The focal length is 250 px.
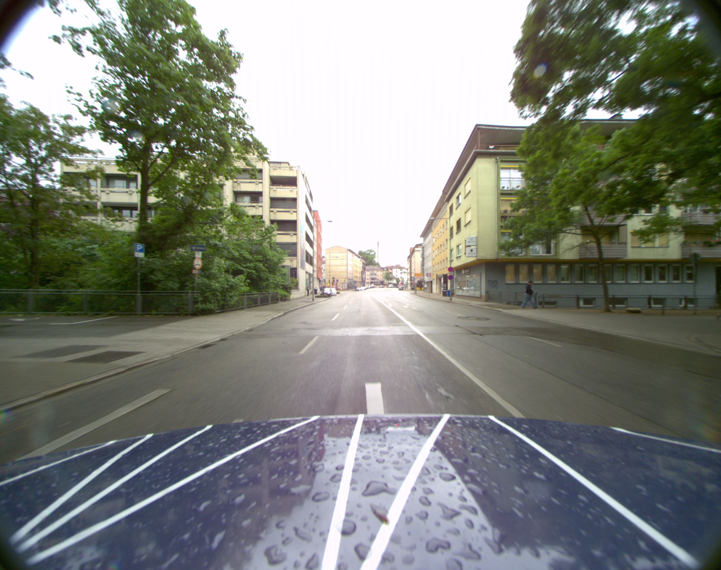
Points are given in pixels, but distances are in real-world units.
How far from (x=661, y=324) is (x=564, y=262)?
45.6 feet

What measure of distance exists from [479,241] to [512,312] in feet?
30.0

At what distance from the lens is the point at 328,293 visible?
40.7 metres

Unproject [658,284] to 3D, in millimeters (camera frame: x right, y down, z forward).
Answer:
(27607, -322, 23581)

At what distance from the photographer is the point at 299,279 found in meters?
34.7

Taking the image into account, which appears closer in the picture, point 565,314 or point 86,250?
point 565,314

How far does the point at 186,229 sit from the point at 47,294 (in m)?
8.72

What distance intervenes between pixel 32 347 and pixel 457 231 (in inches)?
1238

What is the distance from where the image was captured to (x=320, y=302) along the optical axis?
1066 inches

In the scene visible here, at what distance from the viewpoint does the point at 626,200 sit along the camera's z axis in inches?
452

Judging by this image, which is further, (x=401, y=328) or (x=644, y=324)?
(x=644, y=324)

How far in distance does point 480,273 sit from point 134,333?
2466cm

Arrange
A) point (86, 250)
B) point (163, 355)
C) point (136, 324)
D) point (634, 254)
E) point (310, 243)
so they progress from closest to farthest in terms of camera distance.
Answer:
1. point (163, 355)
2. point (136, 324)
3. point (86, 250)
4. point (634, 254)
5. point (310, 243)

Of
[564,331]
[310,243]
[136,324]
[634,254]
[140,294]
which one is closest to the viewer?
[564,331]

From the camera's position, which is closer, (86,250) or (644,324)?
(644,324)

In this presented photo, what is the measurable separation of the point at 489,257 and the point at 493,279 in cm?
233

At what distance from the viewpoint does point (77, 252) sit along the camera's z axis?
64.0 feet

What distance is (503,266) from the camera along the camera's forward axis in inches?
910

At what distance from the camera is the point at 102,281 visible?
11.4 metres

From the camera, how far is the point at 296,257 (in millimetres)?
34598

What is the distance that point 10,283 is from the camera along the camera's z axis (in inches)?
663

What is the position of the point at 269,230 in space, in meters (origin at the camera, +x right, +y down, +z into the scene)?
(-6.62, -4.06, 18.08)

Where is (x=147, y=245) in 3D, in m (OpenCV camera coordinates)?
(-11.59, -2.31, 13.69)
